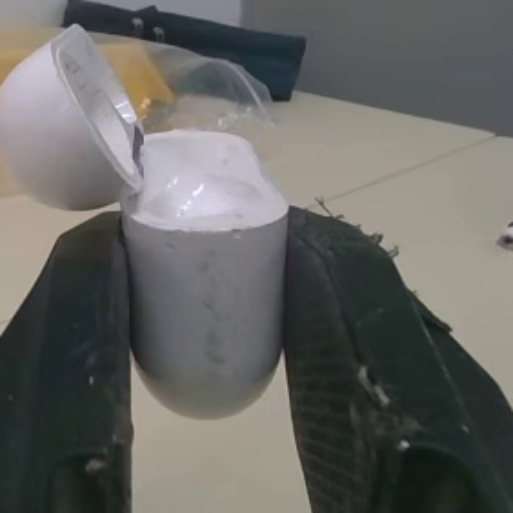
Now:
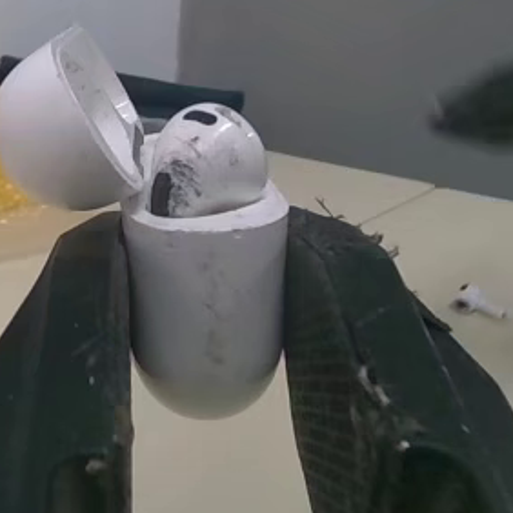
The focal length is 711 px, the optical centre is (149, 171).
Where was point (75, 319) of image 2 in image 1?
on the gripper
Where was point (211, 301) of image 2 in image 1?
moved
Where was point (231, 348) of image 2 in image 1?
moved
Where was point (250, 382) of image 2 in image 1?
on the gripper
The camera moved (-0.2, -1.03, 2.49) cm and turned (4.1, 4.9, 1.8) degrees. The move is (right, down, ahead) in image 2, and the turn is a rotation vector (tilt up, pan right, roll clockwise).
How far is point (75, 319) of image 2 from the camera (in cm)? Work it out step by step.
In image 1: it moves with the camera, so can't triangulate
Estimated depth ≈ 7.0 cm
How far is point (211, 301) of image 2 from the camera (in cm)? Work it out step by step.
In image 1: it moved, so can't triangulate
Estimated depth ≈ 8.1 cm
